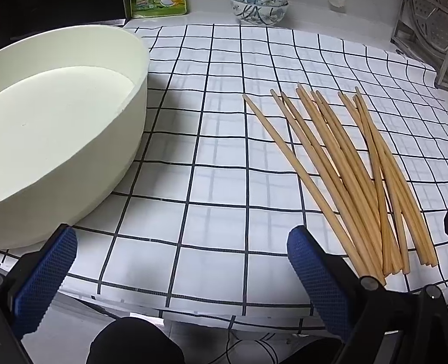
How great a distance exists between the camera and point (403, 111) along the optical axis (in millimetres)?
316

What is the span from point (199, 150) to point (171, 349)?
324mm

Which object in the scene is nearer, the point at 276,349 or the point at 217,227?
the point at 217,227

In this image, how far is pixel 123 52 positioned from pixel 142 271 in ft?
0.751

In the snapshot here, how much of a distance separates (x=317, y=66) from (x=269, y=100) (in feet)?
0.467

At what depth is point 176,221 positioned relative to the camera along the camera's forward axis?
194 mm

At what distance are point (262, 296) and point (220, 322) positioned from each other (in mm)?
31

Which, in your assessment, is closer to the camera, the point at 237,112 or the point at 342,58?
the point at 237,112

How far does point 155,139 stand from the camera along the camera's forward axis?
0.812ft

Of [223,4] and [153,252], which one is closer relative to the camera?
[153,252]

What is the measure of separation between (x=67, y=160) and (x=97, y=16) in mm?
509

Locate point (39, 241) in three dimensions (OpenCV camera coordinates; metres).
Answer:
(-0.130, 0.047, 0.153)

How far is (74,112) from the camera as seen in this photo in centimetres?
23.0

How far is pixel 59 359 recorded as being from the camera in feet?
2.082

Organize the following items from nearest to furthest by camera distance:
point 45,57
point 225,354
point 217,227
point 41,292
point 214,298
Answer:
point 41,292
point 214,298
point 217,227
point 45,57
point 225,354

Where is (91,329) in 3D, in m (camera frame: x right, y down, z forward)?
(-0.435, 0.538, 0.733)

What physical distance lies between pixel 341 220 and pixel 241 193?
0.291 feet

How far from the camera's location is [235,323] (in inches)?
6.11

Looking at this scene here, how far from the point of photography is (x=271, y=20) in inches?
16.43

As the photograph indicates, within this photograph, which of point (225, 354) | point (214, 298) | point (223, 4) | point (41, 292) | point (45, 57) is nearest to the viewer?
point (41, 292)

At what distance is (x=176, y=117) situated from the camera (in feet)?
0.881

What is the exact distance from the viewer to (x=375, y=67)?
0.386 m

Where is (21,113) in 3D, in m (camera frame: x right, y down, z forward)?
(-0.228, -0.074, 0.226)
